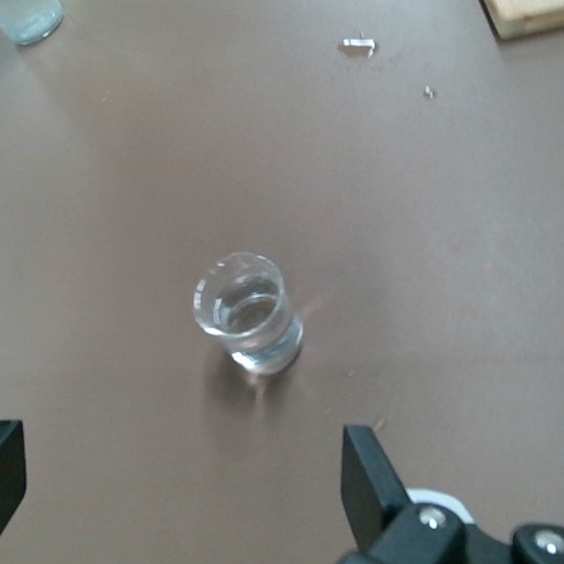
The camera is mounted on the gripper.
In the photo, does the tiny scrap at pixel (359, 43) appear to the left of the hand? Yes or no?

No.

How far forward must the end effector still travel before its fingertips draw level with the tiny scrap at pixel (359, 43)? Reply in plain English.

Measured along the approach axis, the fingertips are short of the tiny scrap at pixel (359, 43) by 302 millimetres.

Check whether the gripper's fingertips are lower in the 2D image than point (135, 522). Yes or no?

No.

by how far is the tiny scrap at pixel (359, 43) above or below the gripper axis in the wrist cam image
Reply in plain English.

In the eye-in-hand camera, the up/down gap between the gripper's aim and the tiny scrap at pixel (359, 43) is 184 millimetres up.

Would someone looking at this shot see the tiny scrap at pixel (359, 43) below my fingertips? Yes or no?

No.

